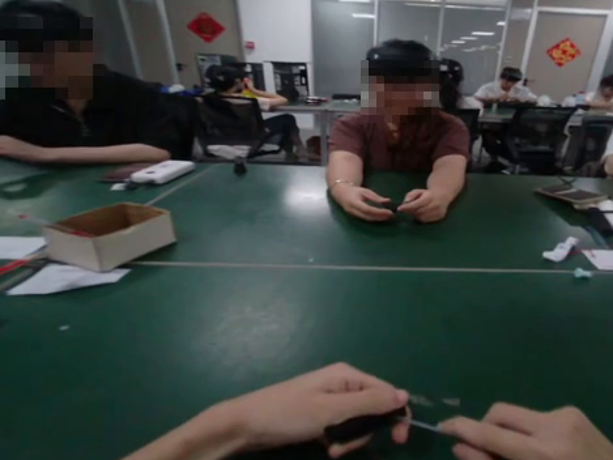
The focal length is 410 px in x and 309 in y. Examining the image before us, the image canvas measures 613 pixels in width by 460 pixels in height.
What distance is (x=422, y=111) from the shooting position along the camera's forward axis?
3.492ft

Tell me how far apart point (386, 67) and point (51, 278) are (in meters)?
0.898

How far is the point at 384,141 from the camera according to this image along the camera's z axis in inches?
43.50

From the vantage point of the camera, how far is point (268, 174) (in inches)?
43.47

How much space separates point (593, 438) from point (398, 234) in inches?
20.04

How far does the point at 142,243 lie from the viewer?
66.6 centimetres

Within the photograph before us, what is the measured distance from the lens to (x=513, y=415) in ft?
0.915

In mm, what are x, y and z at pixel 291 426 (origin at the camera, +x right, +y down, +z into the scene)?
(-5, 171, 298)

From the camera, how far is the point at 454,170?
0.933 m

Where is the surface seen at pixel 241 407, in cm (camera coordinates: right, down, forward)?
(-3.8, 15.7, 31.1)

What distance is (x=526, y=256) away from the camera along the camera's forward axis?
0.599 m

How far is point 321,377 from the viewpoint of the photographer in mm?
331

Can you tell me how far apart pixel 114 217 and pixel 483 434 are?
669 mm

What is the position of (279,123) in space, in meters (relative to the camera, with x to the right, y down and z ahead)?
(-0.180, -1.056, 3.065)

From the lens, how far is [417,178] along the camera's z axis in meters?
1.089

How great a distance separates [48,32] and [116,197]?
28.39 inches
